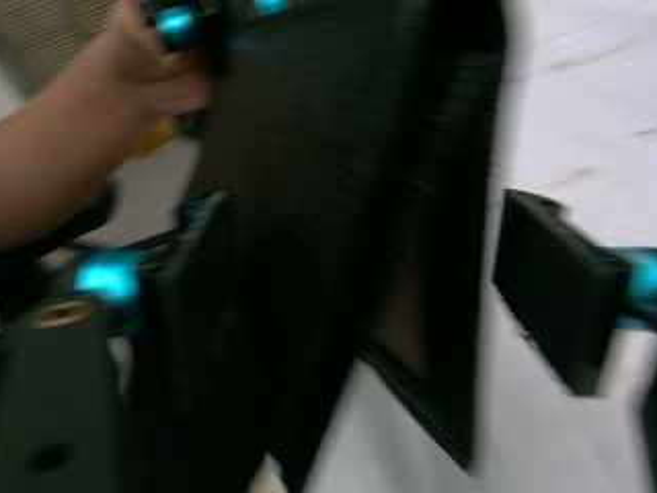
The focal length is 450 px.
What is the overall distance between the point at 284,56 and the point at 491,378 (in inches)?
5.75

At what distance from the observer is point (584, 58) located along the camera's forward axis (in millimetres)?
352

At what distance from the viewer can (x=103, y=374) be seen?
58 mm

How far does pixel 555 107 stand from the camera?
31.4 cm

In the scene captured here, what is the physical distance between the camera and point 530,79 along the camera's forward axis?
35.6 centimetres

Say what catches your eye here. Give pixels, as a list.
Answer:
- pouch (345, 206)

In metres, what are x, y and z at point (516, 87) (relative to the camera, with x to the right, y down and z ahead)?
(0.149, -0.127, 0.353)

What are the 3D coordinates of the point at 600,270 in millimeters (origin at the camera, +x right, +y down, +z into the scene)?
(43, 4, 71)

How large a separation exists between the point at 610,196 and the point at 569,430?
0.444 ft

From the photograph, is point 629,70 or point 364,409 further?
point 629,70

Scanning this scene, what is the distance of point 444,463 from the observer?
0.165 m

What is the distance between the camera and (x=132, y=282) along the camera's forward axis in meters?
0.080

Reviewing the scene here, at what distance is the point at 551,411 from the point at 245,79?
164 mm

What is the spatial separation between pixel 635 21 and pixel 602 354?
42.0 centimetres

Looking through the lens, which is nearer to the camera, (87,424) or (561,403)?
(87,424)

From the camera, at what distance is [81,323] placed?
0.066 meters

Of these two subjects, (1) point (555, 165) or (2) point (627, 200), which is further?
(1) point (555, 165)

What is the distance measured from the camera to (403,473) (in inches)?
6.56
